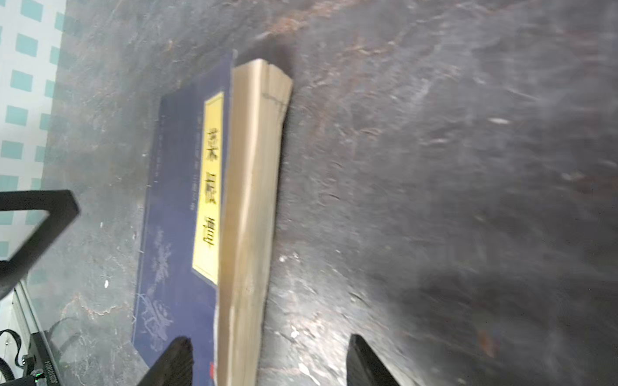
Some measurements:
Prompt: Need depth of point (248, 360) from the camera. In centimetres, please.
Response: 14.8

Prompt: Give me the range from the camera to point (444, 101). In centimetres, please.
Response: 11.5

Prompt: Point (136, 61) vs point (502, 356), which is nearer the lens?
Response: point (502, 356)

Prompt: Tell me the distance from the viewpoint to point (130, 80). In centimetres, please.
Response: 27.0

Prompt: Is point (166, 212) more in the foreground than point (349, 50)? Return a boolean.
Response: false

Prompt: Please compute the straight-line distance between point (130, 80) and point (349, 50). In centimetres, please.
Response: 24.1

